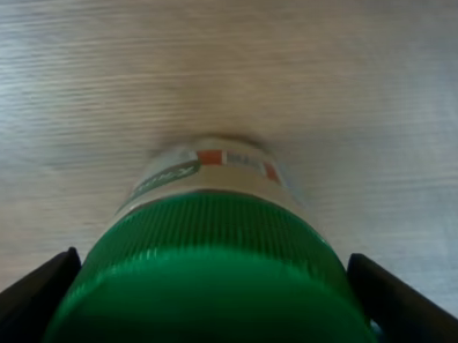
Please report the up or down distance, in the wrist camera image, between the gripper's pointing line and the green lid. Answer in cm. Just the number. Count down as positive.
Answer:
-2.0
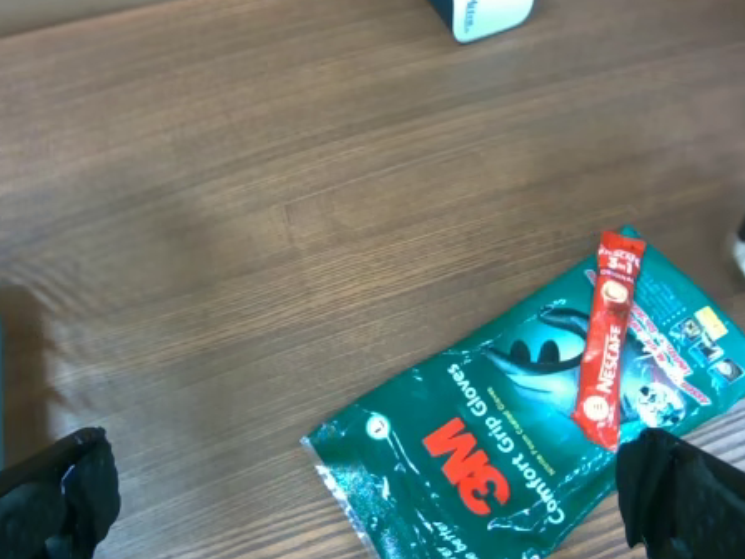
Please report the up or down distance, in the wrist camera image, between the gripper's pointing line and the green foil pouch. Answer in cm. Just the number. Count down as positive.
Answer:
+18.5
